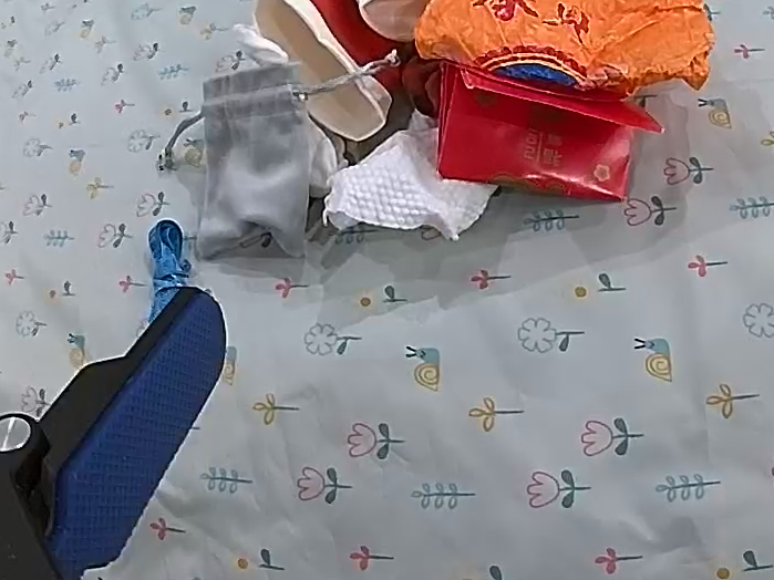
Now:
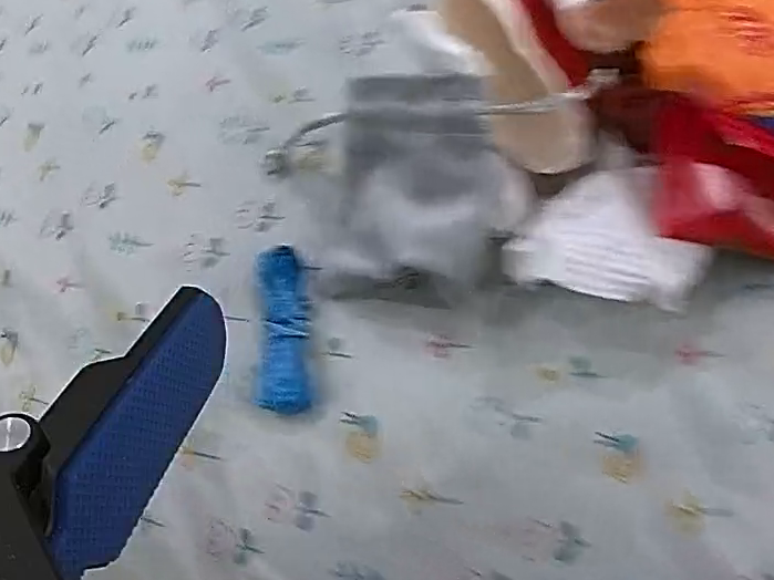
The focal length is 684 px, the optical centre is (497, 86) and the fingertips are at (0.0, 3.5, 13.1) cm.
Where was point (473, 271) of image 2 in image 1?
[300, 222]
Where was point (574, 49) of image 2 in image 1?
[383, 39]
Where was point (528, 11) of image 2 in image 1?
[335, 10]
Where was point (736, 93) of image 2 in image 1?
[482, 52]
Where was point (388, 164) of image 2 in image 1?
[236, 146]
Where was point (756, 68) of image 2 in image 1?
[504, 29]
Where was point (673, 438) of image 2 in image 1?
[471, 350]
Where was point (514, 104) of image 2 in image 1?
[318, 84]
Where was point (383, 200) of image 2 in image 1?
[233, 174]
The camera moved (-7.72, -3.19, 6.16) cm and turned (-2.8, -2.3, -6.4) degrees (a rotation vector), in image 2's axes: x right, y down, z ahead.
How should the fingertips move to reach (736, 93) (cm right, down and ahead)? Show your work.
In image 1: (482, 52)
Lens distortion: small
Without the rotation = (482, 52) rotated by (2.8, 2.3, 6.4) degrees = (515, 19)
Parallax in x = 515 − 736 = -221 px
Pixels from centre = 515 − 497 = 18 px
Depth = (focal length × move right − pixels from centre × move ahead) ÷ parallax = (684 × (-7.72) − 18 × 6.16) ÷ (-221) = (-5280.48 − 110.88) ÷ (-221) = -5391.36 ÷ (-221) = 24.4 cm
Right of the camera ≈ 8.9 cm
Down from the camera ≈ 0.3 cm
Offset = (right, down, depth) − fingertips = (8.9, 0.3, 24.4) − (0.0, 3.5, 13.1) = (8.9, -3.2, 11.3) cm
Between the fingers? no
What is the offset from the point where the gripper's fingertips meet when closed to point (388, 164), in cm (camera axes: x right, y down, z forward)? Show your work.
In image 1: (236, 146)
Lens distortion: too large to triangulate
Estimated depth ≈ 27.6 cm
Right of the camera = (x − centre x) × depth ÷ focal length = (388 − 497) × 27.6 ÷ 684 = -4.4 cm
Down from the camera = (y − centre y) × depth ÷ focal length = (164 − 86) × 27.6 ÷ 684 = 3.1 cm
Offset = (right, down, depth) − fingertips = (-4.4, 3.1, 27.6) − (0.0, 3.5, 13.1) = (-4.4, -0.4, 14.5) cm
Between the fingers? no
